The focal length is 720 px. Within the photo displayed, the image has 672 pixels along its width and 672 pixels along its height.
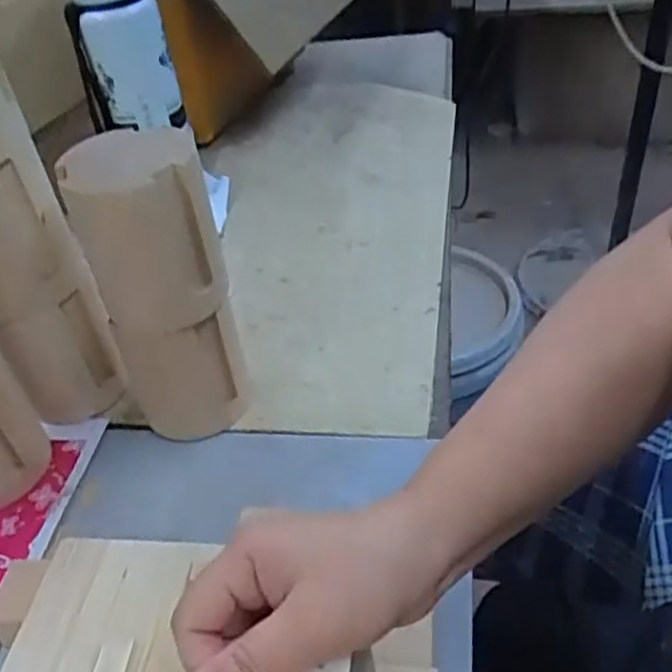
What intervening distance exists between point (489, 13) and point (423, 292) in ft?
4.913

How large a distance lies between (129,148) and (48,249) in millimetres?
100

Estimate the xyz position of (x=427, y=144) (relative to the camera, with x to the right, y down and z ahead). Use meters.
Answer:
(0.098, -0.204, 0.768)

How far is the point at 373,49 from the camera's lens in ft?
3.461

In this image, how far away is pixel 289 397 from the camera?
0.521 m

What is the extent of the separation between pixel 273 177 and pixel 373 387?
1.096 ft

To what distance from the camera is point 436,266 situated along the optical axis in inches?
24.07

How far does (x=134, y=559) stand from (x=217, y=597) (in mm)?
150

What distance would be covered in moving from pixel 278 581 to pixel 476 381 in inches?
30.42

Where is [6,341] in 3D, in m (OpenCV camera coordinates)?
(-0.216, 0.003, 0.471)

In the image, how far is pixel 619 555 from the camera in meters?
0.727

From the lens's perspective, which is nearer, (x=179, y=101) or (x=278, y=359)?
(x=278, y=359)

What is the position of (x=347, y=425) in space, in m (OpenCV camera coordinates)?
(0.008, 0.062, 0.496)

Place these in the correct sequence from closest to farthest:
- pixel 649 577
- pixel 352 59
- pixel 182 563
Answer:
pixel 182 563 < pixel 649 577 < pixel 352 59

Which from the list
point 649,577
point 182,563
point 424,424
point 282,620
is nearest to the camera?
point 282,620

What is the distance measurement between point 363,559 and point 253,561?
0.041 metres

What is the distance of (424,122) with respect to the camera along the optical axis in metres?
0.794

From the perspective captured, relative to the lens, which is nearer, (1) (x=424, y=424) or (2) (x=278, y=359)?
(1) (x=424, y=424)

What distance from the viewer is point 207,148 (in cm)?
80.3

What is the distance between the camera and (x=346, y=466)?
47.7cm

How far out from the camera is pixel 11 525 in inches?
18.18

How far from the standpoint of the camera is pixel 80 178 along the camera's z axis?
38.5 centimetres

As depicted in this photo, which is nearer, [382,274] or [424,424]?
[424,424]
